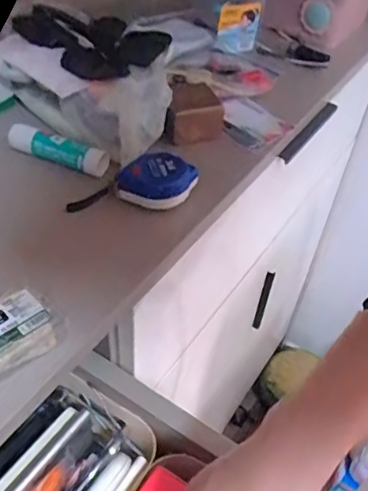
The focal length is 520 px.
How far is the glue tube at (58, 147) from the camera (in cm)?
48.2
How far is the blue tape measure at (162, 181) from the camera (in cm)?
46.3
